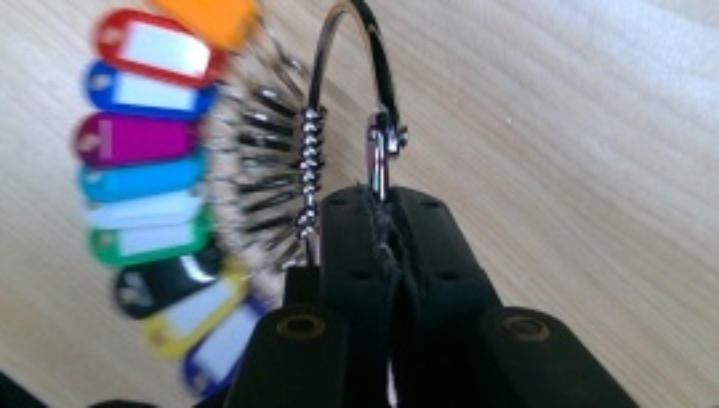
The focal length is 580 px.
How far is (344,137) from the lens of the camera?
205 mm

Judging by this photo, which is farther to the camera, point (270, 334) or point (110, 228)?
point (110, 228)

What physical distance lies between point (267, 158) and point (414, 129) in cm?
5.2

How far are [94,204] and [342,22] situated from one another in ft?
0.357

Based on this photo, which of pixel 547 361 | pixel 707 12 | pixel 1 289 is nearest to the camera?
pixel 547 361

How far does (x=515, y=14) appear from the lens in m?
0.197

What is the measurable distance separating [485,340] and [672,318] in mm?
167

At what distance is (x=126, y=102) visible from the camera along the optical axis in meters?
0.198

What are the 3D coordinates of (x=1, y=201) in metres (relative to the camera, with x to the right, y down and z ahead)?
(-0.137, -0.001, 0.213)

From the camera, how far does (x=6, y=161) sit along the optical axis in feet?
0.693

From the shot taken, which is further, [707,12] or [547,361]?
[707,12]

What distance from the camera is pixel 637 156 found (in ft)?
0.661

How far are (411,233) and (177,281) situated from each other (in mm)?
135

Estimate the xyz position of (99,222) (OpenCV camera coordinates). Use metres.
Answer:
(-0.093, 0.007, 0.203)

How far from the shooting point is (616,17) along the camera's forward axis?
196 millimetres

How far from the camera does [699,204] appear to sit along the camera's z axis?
0.666 feet

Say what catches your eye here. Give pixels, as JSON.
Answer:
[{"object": "large metal key ring", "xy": [355, 97]}]

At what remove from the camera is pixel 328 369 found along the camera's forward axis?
2.57 inches
